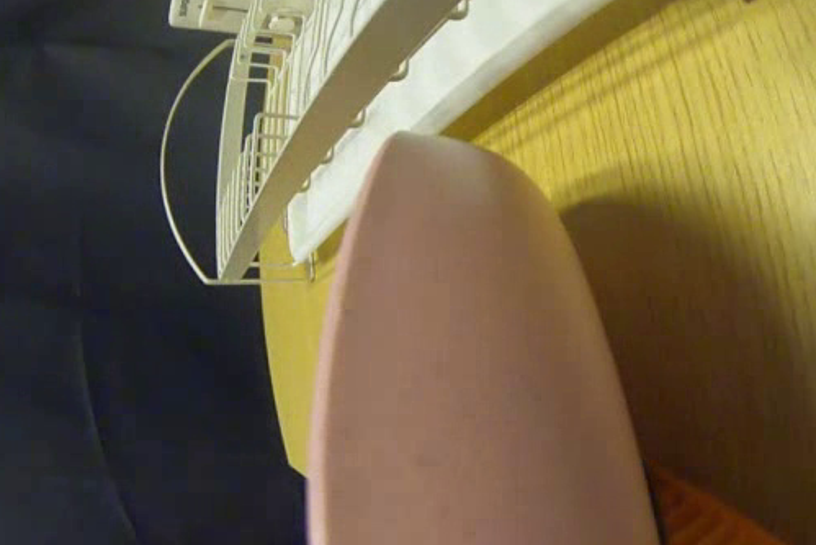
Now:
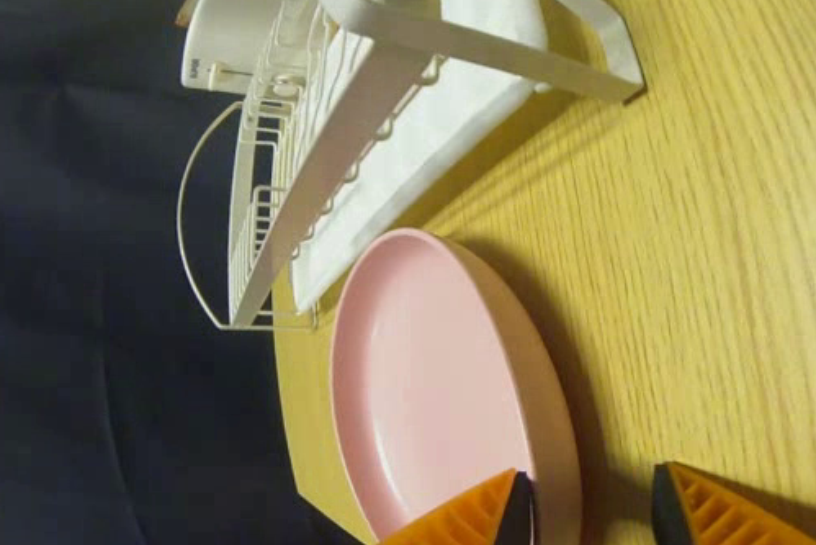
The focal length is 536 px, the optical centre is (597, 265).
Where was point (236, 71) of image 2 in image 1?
[228, 7]
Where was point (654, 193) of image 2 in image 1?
[795, 95]
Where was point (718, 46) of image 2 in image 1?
out of view
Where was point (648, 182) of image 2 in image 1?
[785, 83]
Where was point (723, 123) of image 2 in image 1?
out of view
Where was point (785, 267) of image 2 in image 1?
out of view
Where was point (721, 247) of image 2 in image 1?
out of view
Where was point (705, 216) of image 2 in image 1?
out of view
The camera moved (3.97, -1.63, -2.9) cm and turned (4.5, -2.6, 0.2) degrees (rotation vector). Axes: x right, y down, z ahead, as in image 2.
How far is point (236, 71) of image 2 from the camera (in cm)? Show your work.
In image 1: (228, 7)
Lens distortion: too large to triangulate
Estimated depth ≈ 40.0 cm
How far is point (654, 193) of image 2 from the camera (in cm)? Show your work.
In image 1: (795, 95)
Lens distortion: too large to triangulate
Estimated depth ≈ 15.5 cm
